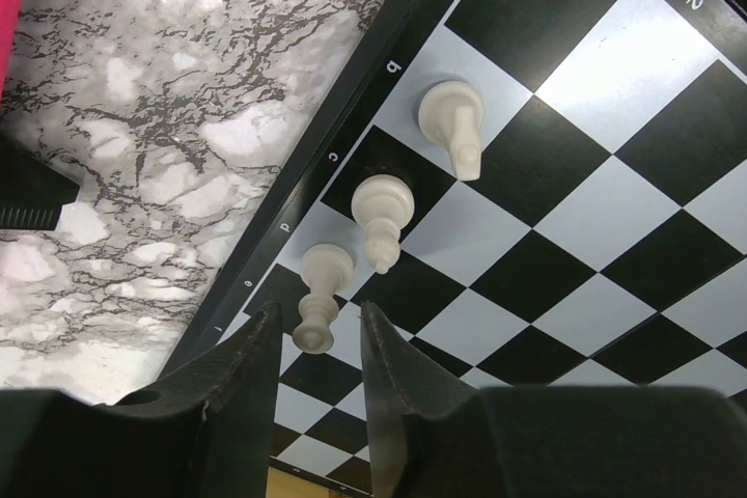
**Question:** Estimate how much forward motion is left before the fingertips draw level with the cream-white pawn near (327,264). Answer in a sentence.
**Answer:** Ignoring sideways offset, the cream-white pawn near (327,264) is ahead of the fingertips along the tool axis by 16 mm.

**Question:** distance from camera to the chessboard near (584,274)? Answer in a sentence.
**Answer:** The distance from the camera to the chessboard is 157 mm.

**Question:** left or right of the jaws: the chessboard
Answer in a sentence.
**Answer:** Compared with the jaws, the chessboard is off to the right.

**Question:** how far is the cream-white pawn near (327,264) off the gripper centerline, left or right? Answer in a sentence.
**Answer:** The left-right offset of the cream-white pawn near (327,264) with respect to the end effector is 2 mm right.

